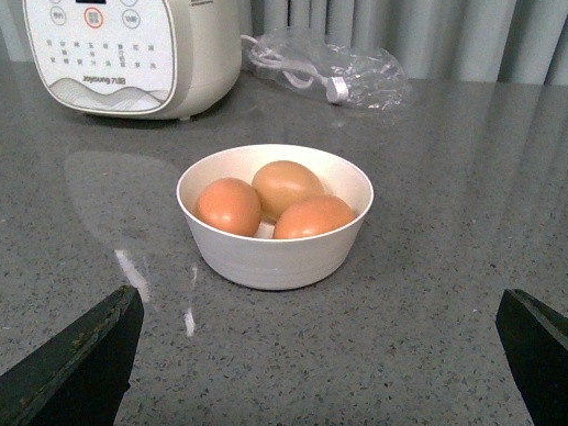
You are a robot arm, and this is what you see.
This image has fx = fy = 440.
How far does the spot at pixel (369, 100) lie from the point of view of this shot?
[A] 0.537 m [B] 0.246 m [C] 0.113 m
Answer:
[A] 0.537 m
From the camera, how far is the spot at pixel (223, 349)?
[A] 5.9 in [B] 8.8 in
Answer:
[B] 8.8 in
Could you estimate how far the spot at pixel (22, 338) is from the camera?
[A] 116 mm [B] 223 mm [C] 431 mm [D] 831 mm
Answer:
[B] 223 mm
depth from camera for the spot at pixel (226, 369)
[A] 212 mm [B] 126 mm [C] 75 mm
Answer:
[A] 212 mm
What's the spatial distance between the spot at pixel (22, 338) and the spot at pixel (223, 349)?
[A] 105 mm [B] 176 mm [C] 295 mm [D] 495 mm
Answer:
[A] 105 mm
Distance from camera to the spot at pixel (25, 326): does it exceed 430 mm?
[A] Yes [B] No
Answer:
[B] No
